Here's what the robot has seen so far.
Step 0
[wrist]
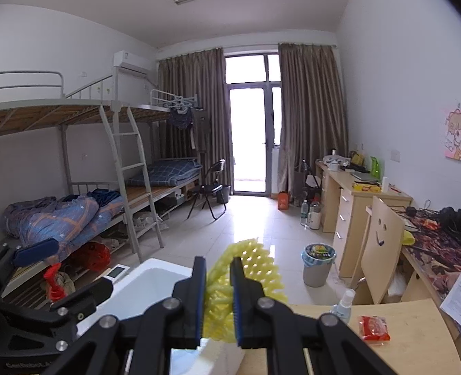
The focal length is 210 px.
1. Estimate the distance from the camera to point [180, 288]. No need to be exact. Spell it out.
eight centimetres
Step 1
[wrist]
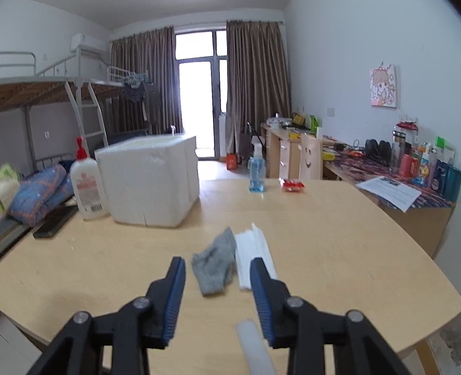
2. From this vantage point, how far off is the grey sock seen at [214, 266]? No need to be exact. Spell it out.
twenty-six centimetres
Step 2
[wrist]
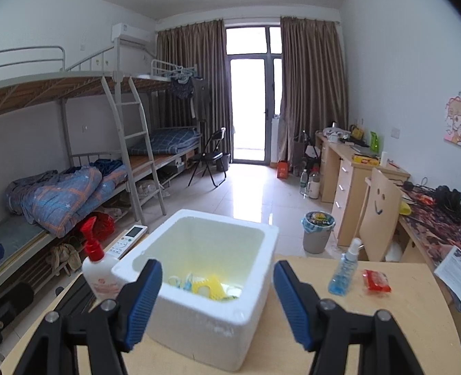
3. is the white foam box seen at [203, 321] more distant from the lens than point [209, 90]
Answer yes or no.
no
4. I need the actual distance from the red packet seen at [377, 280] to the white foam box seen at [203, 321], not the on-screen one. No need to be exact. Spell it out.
thirty-nine centimetres
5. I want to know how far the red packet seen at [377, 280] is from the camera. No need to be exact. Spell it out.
thirty-four centimetres
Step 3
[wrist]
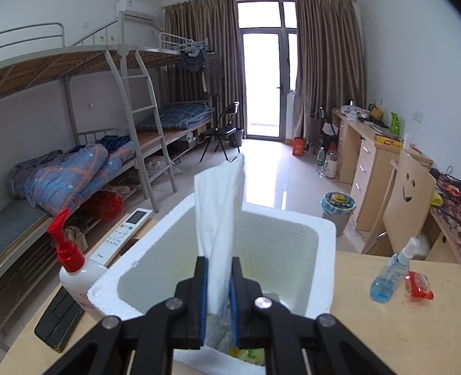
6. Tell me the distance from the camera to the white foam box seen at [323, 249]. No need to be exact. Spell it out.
seventeen centimetres
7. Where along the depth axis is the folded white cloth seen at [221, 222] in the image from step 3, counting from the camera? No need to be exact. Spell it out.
twelve centimetres
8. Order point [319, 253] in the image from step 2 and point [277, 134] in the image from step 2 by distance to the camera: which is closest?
point [319, 253] in the image from step 2
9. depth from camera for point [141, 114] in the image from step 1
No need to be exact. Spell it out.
three hundred fifty-five centimetres
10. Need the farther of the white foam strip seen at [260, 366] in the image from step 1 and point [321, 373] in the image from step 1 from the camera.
the white foam strip seen at [260, 366] in the image from step 1
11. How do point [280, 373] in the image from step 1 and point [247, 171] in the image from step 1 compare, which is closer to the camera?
point [280, 373] in the image from step 1
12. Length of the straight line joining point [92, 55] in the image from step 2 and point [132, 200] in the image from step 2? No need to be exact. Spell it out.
one hundred fifty-nine centimetres
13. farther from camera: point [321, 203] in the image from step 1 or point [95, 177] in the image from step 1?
point [321, 203] in the image from step 1
